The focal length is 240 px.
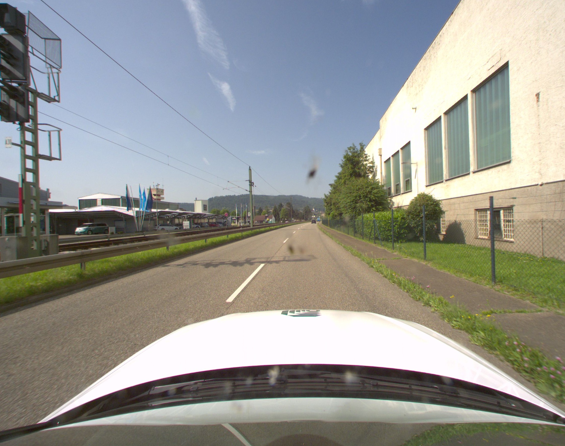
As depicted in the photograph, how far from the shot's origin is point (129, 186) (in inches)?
1648

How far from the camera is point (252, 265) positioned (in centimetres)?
814

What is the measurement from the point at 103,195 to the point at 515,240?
7005cm

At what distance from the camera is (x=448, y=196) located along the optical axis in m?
13.2

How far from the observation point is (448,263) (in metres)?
6.55

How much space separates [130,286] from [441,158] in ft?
54.6

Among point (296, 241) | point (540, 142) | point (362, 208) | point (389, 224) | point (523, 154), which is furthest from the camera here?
point (362, 208)

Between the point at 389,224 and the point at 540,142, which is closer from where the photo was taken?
the point at 540,142

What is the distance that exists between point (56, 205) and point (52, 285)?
28897 millimetres

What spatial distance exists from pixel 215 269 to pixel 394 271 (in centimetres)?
528

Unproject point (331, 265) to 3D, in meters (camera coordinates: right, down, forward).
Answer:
(1.64, 1.40, 7.84)

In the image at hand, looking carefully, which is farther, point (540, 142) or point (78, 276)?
point (540, 142)

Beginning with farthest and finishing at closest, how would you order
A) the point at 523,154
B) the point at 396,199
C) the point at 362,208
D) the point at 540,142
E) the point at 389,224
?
the point at 396,199 → the point at 362,208 → the point at 389,224 → the point at 523,154 → the point at 540,142

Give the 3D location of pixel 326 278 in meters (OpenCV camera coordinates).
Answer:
(1.14, 1.43, 6.09)

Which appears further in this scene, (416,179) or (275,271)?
(416,179)

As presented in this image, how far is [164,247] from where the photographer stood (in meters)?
11.2

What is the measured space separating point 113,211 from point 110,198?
2266cm

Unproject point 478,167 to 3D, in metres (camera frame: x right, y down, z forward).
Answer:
(9.49, -2.63, 10.82)

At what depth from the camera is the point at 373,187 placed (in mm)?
19588

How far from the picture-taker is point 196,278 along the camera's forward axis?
657 centimetres

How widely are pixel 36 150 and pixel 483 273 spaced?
12.9m

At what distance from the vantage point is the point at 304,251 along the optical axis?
1169cm

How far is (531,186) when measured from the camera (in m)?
7.94
